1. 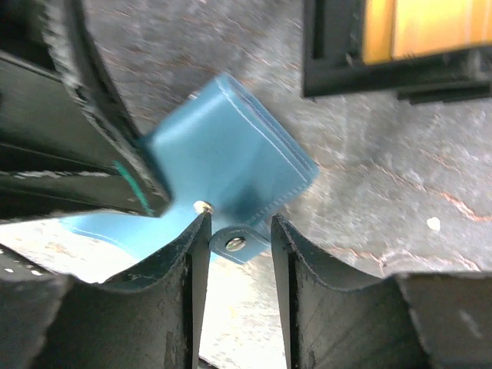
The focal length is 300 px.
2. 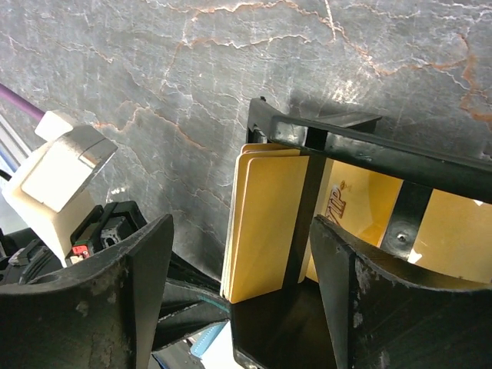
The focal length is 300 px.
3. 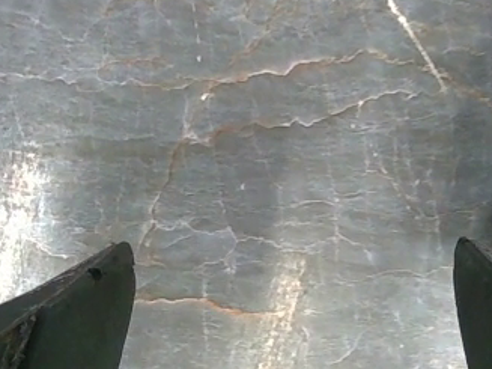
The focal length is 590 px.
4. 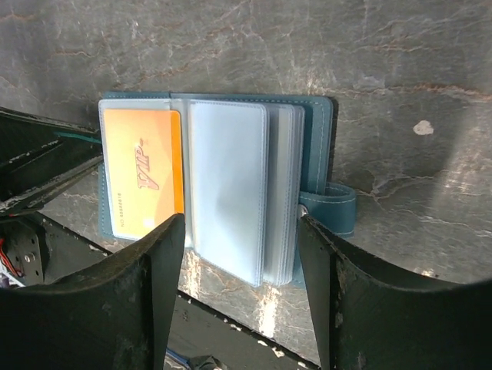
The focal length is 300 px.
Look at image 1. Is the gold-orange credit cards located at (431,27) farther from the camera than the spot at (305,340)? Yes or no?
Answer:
yes
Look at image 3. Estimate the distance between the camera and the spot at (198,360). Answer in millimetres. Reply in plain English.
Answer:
The distance from the camera to the spot at (198,360) comes out to 227 millimeters.
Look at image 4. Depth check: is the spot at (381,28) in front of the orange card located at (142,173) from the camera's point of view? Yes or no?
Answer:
yes
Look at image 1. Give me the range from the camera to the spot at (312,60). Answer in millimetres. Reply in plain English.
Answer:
From the lens, the spot at (312,60) is about 123 millimeters away.
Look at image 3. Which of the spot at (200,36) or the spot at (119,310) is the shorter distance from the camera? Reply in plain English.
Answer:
For the spot at (200,36) versus the spot at (119,310), closer to the camera is the spot at (119,310).
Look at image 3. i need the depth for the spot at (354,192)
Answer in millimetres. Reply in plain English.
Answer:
The spot at (354,192) sits 239 millimeters from the camera.
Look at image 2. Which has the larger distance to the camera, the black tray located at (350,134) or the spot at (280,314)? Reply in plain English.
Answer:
Of the black tray located at (350,134) and the spot at (280,314), the more distant from the viewpoint is the spot at (280,314).
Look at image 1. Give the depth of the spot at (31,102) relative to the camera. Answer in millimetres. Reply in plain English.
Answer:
The spot at (31,102) has a depth from the camera of 87 millimeters.
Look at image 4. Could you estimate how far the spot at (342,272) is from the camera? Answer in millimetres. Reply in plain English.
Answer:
From the lens, the spot at (342,272) is about 84 millimeters away.
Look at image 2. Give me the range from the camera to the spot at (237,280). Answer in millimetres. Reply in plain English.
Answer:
The spot at (237,280) is at a depth of 153 millimeters.
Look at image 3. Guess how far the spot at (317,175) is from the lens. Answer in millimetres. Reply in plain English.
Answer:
The camera is separated from the spot at (317,175) by 236 millimeters.
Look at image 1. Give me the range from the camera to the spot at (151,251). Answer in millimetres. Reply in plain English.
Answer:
From where the picture was taken, the spot at (151,251) is about 160 millimeters away.
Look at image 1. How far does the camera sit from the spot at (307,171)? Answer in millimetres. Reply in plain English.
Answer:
The distance from the camera to the spot at (307,171) comes out to 147 millimeters.
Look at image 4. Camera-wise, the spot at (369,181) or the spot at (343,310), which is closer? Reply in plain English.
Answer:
Of the spot at (369,181) and the spot at (343,310), the camera is closer to the spot at (343,310).
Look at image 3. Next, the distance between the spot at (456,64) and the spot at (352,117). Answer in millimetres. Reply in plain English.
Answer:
distance from the spot at (456,64) to the spot at (352,117) is roughly 54 millimeters
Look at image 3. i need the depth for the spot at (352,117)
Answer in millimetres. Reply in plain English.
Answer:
Relative to the camera, the spot at (352,117) sits at a depth of 238 millimeters.
